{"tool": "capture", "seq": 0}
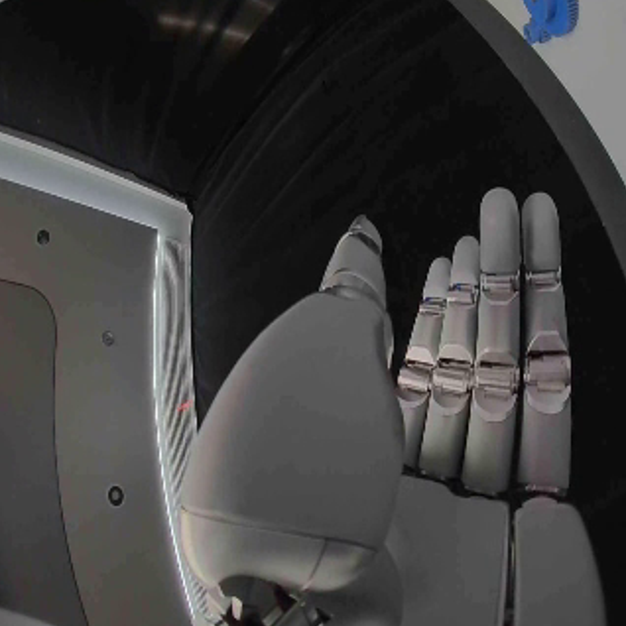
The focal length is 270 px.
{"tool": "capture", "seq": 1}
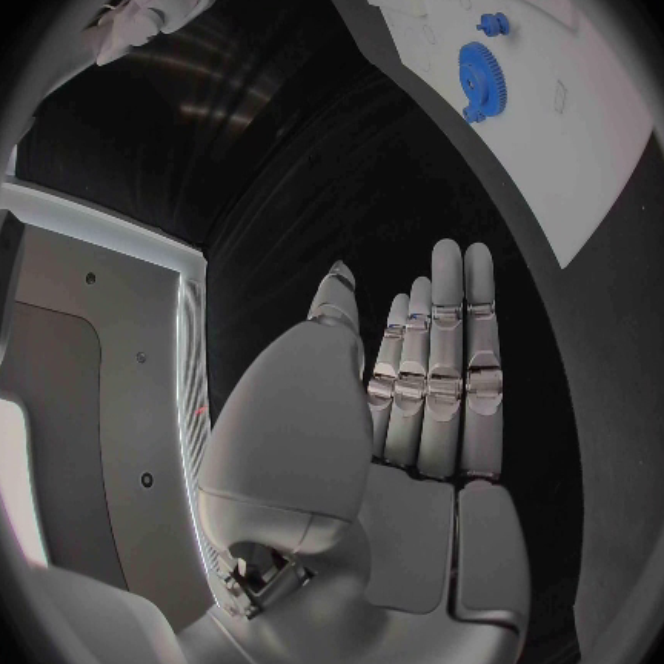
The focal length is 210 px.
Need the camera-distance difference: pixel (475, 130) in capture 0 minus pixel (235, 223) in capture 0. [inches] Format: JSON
{"answer_in": -28}
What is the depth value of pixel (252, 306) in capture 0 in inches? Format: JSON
{"answer_in": 40}
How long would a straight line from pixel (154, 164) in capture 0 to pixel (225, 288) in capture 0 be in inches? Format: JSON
{"answer_in": 32}
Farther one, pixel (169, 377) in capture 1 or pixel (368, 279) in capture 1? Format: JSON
{"answer": "pixel (169, 377) in capture 1"}
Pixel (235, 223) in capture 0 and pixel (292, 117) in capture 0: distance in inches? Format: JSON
{"answer_in": 17}
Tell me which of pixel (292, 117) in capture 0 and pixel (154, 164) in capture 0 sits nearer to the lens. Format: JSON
{"answer": "pixel (292, 117) in capture 0"}
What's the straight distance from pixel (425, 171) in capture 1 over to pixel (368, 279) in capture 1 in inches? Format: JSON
{"answer_in": 13}
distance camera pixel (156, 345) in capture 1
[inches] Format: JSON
{"answer_in": 44}
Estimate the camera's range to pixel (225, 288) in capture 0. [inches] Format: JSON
{"answer_in": 47}
